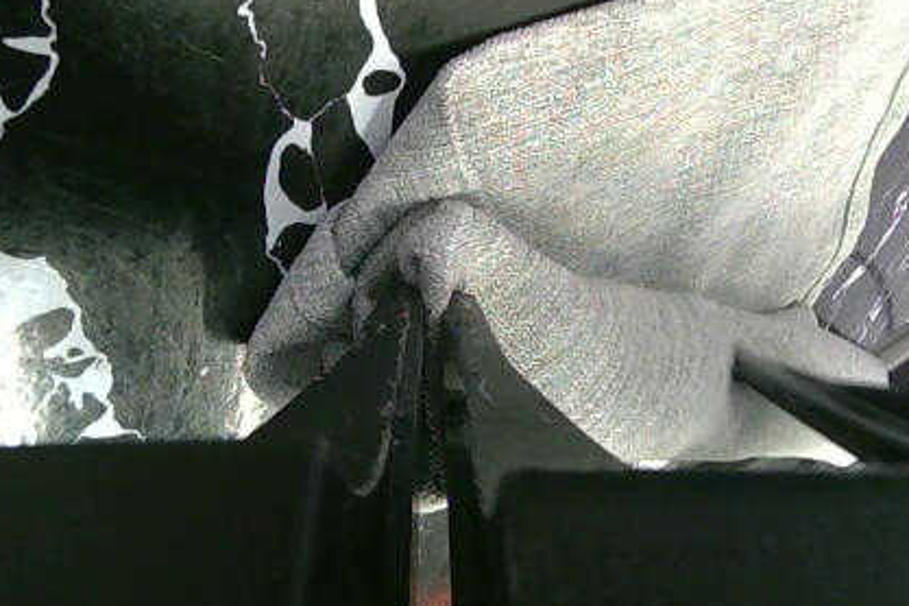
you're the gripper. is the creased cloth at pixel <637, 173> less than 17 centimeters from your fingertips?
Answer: Yes
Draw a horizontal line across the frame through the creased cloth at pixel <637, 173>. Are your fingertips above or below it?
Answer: Below
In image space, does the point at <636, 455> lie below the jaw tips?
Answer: Yes
